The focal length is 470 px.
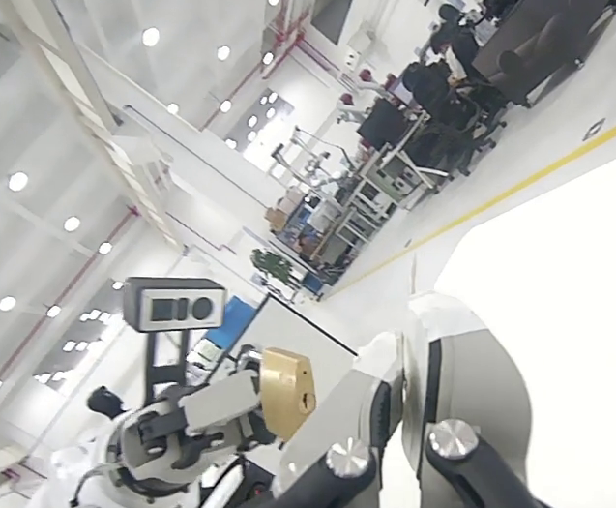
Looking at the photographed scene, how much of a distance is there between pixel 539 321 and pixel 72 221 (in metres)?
7.251

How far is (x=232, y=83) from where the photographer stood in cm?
756.4

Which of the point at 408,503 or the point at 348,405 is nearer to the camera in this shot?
the point at 348,405

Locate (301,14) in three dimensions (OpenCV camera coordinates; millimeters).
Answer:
(-81, -3629, 7708)

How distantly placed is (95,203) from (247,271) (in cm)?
227.8

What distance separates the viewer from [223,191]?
6556 millimetres

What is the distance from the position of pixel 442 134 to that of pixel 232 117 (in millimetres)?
3490

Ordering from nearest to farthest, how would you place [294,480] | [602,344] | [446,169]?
1. [294,480]
2. [602,344]
3. [446,169]

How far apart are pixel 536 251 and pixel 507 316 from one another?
95 mm

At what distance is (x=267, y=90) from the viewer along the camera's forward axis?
25.326 ft

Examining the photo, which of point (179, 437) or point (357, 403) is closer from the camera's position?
point (357, 403)

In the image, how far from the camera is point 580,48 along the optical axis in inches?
156.29

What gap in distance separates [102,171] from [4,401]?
11.921 feet

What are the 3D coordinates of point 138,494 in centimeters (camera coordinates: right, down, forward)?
(-13.5, 18.9, 35.3)

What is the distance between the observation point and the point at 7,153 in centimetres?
561.3

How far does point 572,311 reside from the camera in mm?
388

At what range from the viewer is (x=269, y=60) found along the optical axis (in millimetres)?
7797

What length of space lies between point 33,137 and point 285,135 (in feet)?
10.619

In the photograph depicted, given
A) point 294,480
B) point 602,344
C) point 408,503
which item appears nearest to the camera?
point 294,480

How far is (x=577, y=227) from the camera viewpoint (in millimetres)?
469

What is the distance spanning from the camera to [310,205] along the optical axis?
22.124ft

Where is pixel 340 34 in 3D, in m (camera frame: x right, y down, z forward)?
(0.526, -3.359, 7.692)
